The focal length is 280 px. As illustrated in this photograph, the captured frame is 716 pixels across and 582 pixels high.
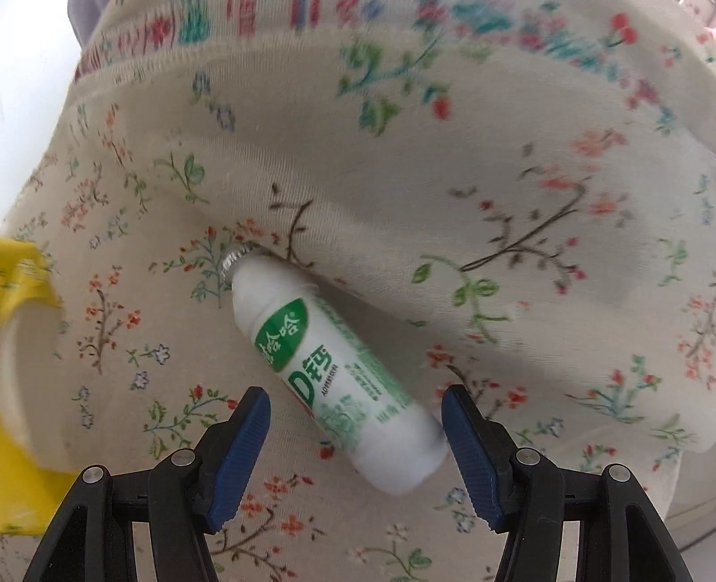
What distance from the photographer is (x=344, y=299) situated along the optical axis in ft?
0.53

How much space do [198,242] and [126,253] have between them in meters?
0.07

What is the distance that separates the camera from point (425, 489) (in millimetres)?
131

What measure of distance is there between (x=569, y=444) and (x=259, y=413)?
18.4 centimetres

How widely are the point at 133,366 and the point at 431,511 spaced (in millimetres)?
203

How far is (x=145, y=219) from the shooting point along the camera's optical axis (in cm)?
17.8

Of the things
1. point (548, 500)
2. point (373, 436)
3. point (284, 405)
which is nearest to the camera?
point (548, 500)

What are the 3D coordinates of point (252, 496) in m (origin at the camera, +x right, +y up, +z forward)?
(-0.063, -0.108, 0.124)

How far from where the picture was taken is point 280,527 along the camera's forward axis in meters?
0.12

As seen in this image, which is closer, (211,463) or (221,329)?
(211,463)

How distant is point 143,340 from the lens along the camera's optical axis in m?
0.15

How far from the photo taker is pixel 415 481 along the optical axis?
96 millimetres

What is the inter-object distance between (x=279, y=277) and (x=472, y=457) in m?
0.10

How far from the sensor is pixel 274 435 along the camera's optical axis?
0.14 meters

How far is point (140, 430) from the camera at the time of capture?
0.13 m

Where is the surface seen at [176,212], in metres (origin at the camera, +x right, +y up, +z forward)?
(-0.146, 0.067, 0.180)

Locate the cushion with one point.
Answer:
(447, 188)

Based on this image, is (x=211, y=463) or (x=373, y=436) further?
(x=373, y=436)
